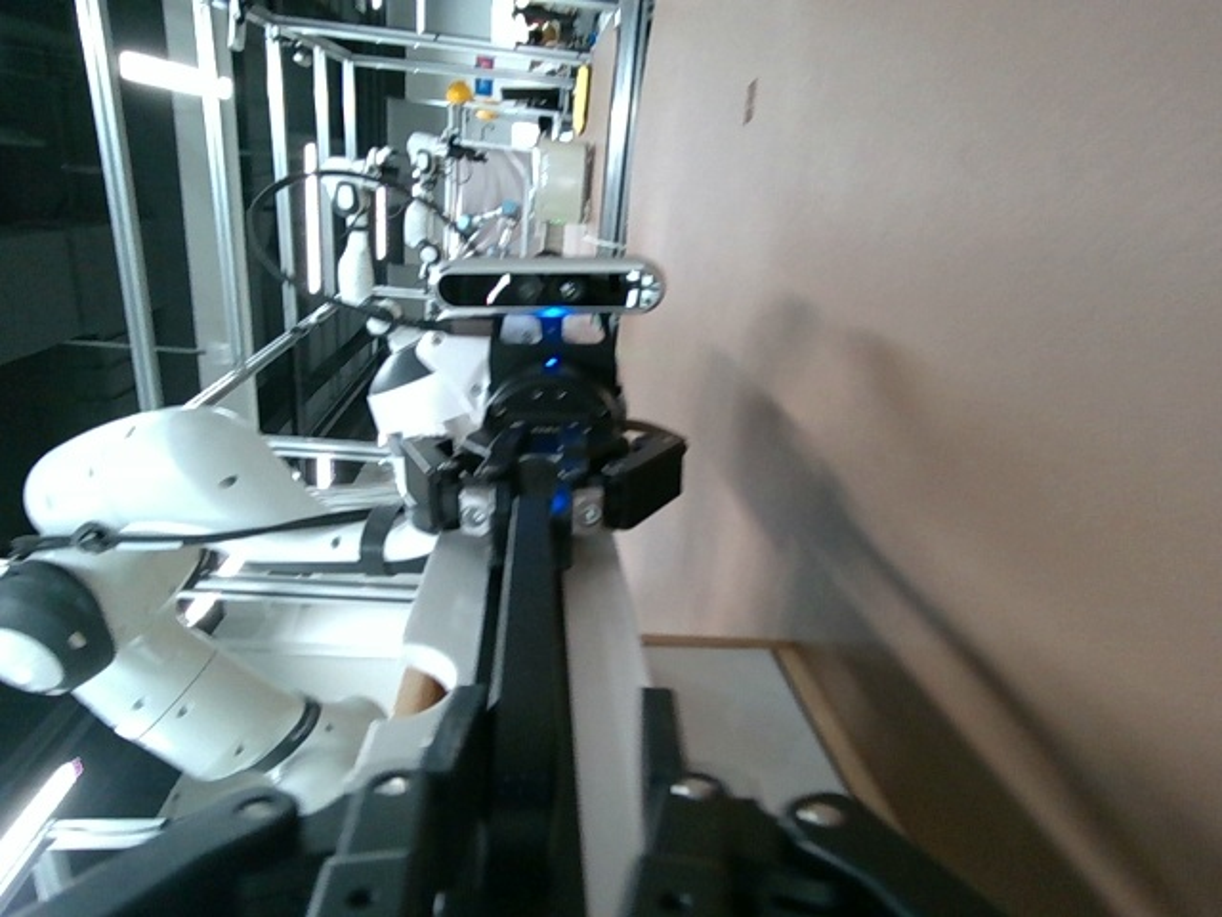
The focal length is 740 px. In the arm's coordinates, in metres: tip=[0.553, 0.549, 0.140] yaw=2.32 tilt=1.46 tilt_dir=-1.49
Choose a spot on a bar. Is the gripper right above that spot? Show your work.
Bar: pixel (529, 633)
Going straight down, the gripper lands at: (1144, 734)
Gap right in the image ~ -0.002 m
Gap up in the image ~ 0.023 m
Image right, in the arm's axes = (cos(yaw), sin(yaw)) = (cos(2.32), sin(2.32)) = (-0.681, 0.732)
Image up, in the arm's axes = (-sin(yaw), cos(yaw)) = (-0.732, -0.681)
Move = gap right * image right + gap up * image up = -0.002 * (-0.681, 0.732) + 0.023 * (-0.732, -0.681) = (-0.015, -0.017) m
New position = tip + move = (0.553, 0.549) + (-0.015, -0.017) = (0.538, 0.532) m
Distance to move = sqrt((-0.015)**2 + (-0.017)**2) = 0.023 m
Lined up (within 0.02 m)? 0.023 >= 0.02, so no
